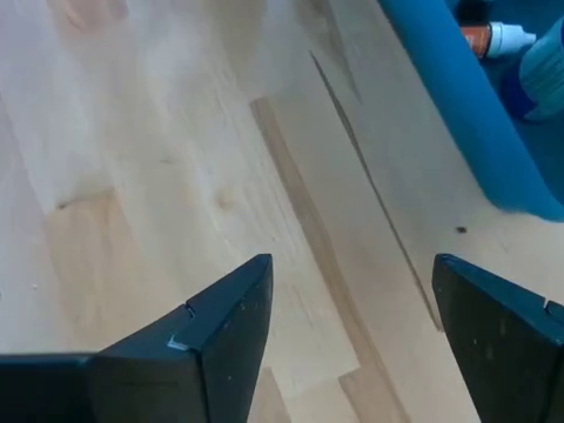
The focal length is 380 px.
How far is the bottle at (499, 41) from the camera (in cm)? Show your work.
Physical size ~ 1.6 cm
Endpoints: (496, 23), (501, 54)
Size in pixels = sqrt((501 - 496)**2 + (54 - 23)**2) = 31 px
Distance = focal length * physical size / size in pixels = 380 * 1.6 / 31 = 19.6 cm
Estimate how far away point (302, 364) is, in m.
0.197
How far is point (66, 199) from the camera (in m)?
0.210
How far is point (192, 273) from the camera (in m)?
0.203
